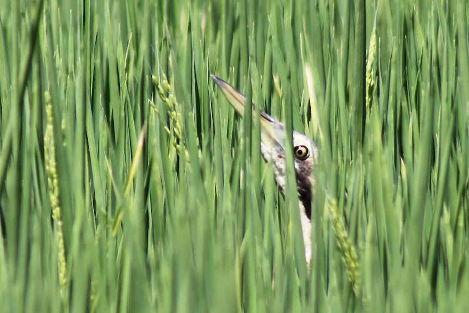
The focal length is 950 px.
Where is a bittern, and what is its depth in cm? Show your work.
Location: (278, 157)
Edge pixels: (213, 75), (310, 259)
Span in the image = √((310 - 213)² + (259 - 75)²) = 208 px
Actual span ≈ 16.0 cm
Depth = focal length · actual span / span in the image = 950 · 16.0 / 208 = 73.1 cm
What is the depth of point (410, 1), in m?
0.85
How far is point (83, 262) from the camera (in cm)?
50.9
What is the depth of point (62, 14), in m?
0.83
